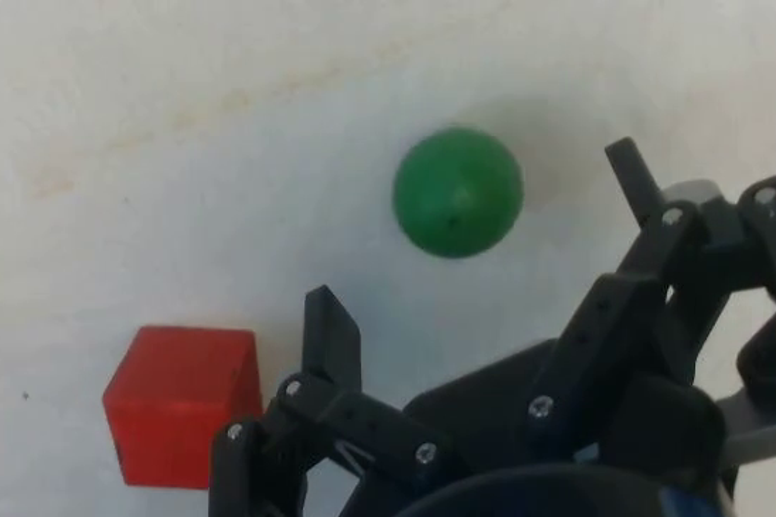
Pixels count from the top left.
How wide does the green ball measure?
43 mm
Work out how far the red cube seen at [186, 381] is from the green ball seen at [459, 184].
About 137 mm, straight-line.
